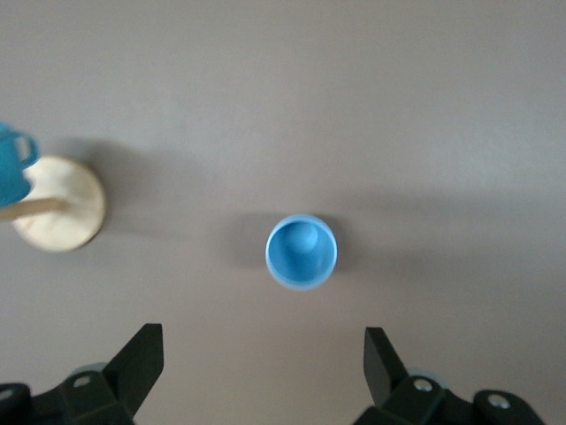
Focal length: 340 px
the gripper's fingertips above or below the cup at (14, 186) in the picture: below
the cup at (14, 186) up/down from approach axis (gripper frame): up by 3.0in
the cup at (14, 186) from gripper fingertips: 13.4in
